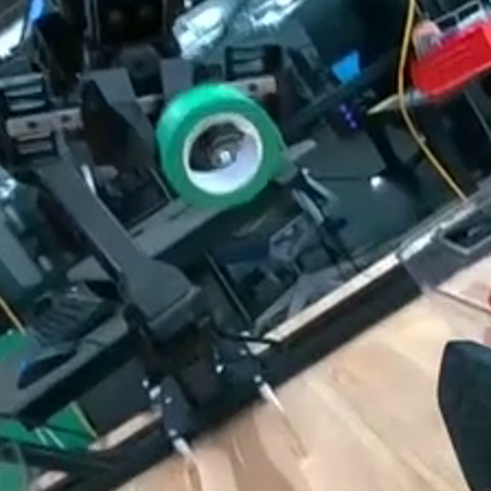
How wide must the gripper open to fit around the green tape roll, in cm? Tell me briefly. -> 6.5 centimeters
